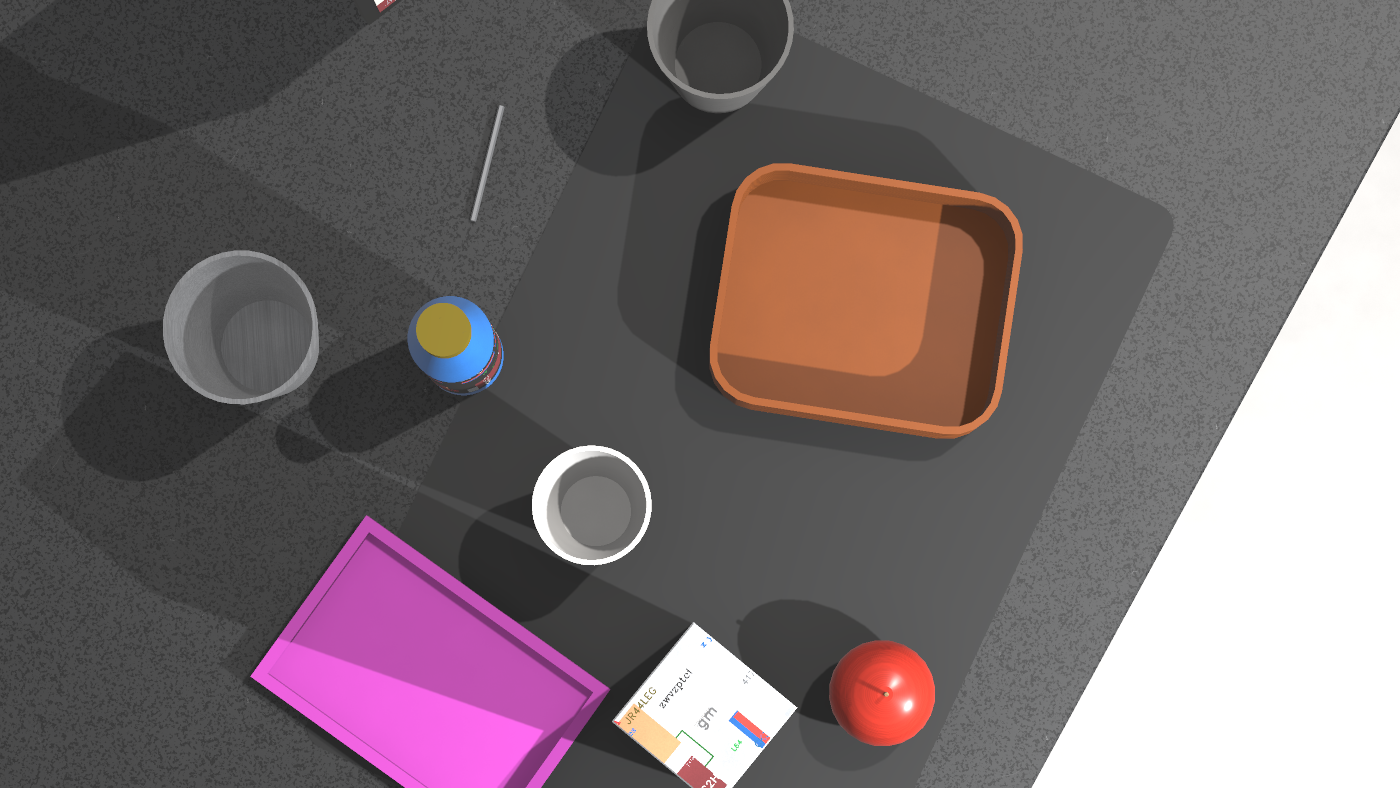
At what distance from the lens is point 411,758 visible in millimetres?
1711

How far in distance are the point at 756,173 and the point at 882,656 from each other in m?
0.297

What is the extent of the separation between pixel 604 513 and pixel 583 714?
4.77 inches

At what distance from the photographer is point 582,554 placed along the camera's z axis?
166.6 cm

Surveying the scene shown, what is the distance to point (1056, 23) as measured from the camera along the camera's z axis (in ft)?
5.755

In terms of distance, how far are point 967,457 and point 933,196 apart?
16.0 cm

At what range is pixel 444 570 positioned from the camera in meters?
1.723

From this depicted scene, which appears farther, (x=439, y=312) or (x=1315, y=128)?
(x=1315, y=128)

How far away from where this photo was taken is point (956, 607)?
172.3cm

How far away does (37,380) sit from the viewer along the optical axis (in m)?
1.732

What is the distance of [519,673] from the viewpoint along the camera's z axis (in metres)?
1.715

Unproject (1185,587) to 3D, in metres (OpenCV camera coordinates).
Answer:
(0.433, 0.173, 2.544)

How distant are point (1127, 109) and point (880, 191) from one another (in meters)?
0.163

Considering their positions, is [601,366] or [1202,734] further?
[1202,734]

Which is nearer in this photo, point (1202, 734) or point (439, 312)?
point (439, 312)

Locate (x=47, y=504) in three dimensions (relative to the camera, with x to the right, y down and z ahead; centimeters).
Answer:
(-39.5, 6.7, 172.6)

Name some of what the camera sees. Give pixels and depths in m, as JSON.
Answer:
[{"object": "box", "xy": [704, 712], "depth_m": 1.537}, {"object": "bottle", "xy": [455, 345], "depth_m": 1.584}]

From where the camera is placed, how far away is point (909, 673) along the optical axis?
1.667 metres
